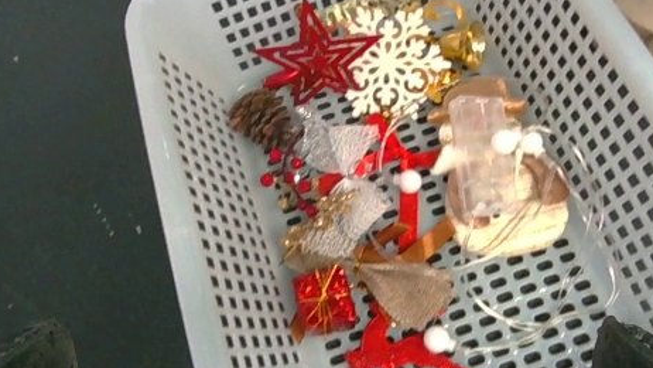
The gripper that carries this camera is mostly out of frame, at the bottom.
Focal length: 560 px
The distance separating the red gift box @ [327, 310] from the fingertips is twenty-three centimetres.
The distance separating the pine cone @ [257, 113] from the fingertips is twenty-nine centimetres.
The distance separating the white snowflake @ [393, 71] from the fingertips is thirty-two centimetres.
